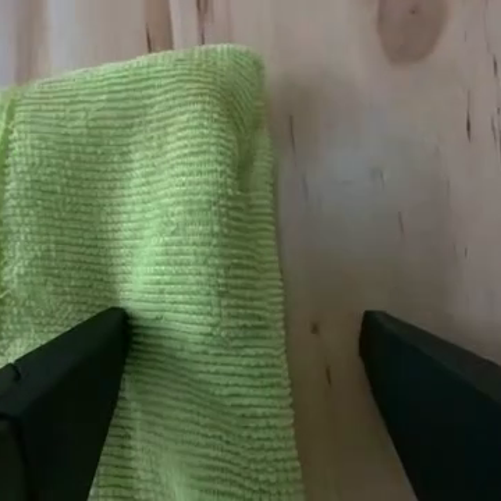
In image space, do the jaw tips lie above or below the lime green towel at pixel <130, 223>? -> below
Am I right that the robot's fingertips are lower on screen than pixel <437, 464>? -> no
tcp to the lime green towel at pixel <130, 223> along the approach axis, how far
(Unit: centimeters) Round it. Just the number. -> 1
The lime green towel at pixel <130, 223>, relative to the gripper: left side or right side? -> left
